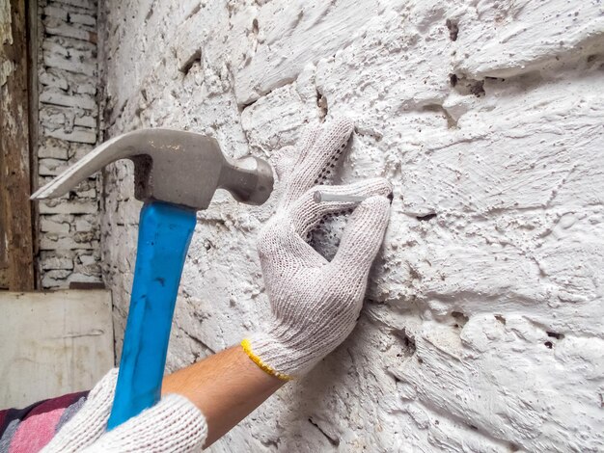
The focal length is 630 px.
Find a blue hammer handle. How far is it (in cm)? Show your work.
Location: (151, 307)
Endpoints: (130, 417), (171, 205)
Span in the image = sqrt((171 - 130)^2 + (417 - 205)^2) = 216 px
Physical span ≈ 13.4 cm
Depth = focal length * physical span / span in the image = 630 * 13.4 / 216 = 39.1 cm
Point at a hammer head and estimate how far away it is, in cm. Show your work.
Location: (173, 170)
Endpoints: (40, 189), (271, 175)
Span in the image = sqrt((271 - 40)^2 + (189 - 175)^2) = 231 px
Physical span ≈ 14.3 cm
Depth = focal length * physical span / span in the image = 630 * 14.3 / 231 = 39.0 cm
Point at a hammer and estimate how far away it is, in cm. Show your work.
Location: (162, 236)
Endpoints: (119, 424), (182, 132)
Span in the image = sqrt((182 - 119)^2 + (424 - 132)^2) = 299 px
Physical span ≈ 18.6 cm
Depth = focal length * physical span / span in the image = 630 * 18.6 / 299 = 39.2 cm
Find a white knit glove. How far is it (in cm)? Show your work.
Location: (303, 270)
Endpoints: (289, 378), (342, 119)
Span in the image = sqrt((342 - 289)^2 + (378 - 119)^2) = 264 px
Physical span ≈ 17.1 cm
Depth = focal length * physical span / span in the image = 630 * 17.1 / 264 = 40.8 cm
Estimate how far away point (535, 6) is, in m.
0.33
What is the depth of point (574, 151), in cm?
32.1
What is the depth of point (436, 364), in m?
0.38
